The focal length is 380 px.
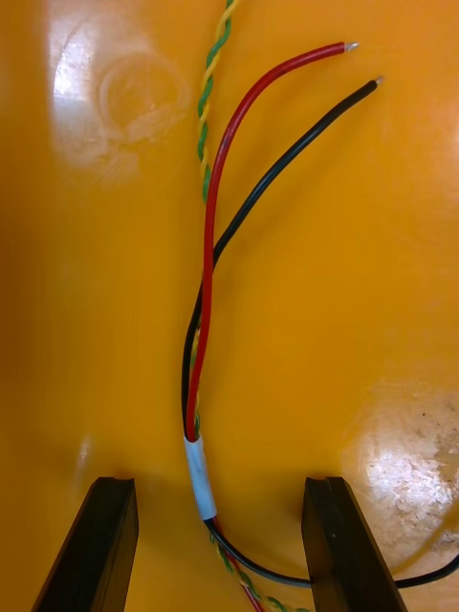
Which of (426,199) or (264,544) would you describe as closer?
(426,199)

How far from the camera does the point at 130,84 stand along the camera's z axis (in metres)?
0.078

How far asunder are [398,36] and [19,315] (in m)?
0.102

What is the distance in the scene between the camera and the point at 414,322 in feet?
0.285

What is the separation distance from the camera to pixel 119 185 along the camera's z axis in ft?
0.273

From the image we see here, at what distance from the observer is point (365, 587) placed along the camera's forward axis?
0.070m

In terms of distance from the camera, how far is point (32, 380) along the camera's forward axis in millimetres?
98

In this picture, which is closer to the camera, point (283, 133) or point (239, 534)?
point (283, 133)

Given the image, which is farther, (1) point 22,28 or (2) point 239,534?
(2) point 239,534

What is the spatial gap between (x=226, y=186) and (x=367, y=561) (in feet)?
0.272

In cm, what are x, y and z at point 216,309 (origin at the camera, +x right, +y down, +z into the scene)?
(-0.1, 0.1, 8.9)

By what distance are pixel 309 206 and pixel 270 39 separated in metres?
0.033

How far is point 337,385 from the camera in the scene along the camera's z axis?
0.092 m

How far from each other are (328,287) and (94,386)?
0.063 m

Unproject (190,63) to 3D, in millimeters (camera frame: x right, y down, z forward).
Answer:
(-6, -49, 76)

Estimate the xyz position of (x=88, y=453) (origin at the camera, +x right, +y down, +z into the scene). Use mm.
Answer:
(-36, 41, 103)

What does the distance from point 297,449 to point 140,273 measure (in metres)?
0.060

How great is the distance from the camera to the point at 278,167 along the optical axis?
0.076 m

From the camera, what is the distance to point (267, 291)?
3.43 inches

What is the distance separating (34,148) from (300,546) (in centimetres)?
12.4

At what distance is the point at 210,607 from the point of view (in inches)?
4.53
